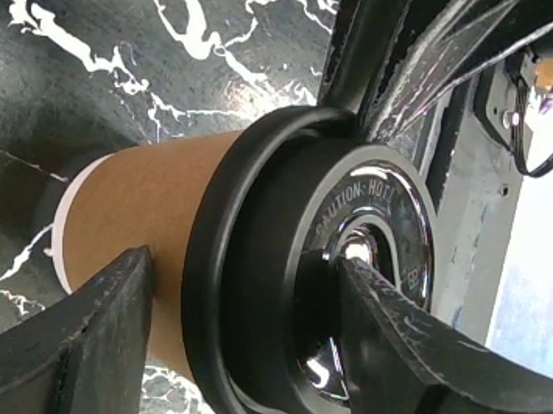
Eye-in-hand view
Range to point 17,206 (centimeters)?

19.0 centimeters

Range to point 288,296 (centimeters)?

12.9 centimeters

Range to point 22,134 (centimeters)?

18.9 centimeters

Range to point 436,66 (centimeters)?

14.6 centimeters

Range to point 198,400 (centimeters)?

25.8 centimeters

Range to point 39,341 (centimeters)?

8.7 centimeters

